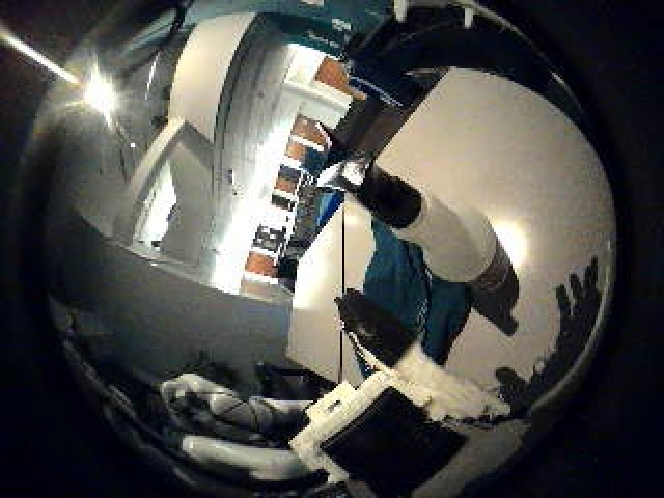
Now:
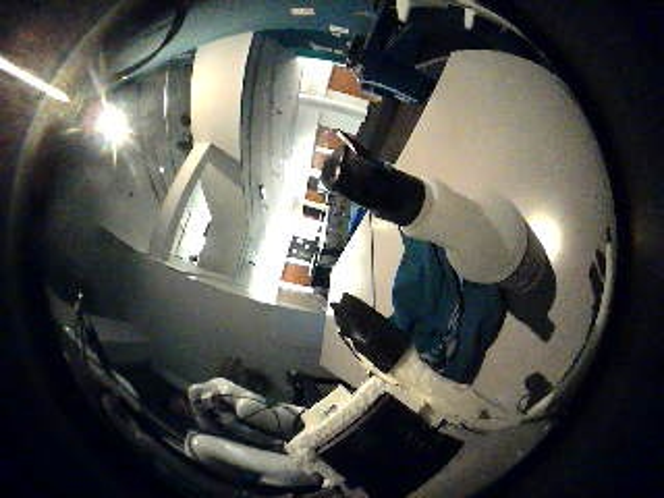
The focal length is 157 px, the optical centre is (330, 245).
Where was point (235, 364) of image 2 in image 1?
[201, 357]
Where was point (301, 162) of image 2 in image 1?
[275, 149]
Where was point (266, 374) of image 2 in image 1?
[232, 367]
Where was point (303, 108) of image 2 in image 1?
[286, 96]
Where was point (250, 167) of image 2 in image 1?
[222, 149]
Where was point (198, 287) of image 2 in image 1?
[162, 276]
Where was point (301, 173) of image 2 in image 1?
[274, 160]
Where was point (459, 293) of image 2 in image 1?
[427, 289]
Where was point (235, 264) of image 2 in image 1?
[198, 251]
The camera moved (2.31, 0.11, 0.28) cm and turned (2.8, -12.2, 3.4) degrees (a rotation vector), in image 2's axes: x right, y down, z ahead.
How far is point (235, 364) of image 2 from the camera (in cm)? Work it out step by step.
Match in image 1: (201, 357)
Lens distortion: too large to triangulate
Depth by eye ≈ 160.6 cm
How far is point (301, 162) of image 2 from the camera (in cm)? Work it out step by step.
Match in image 1: (275, 149)
Lens distortion: too large to triangulate
Depth by eye ≈ 544.9 cm
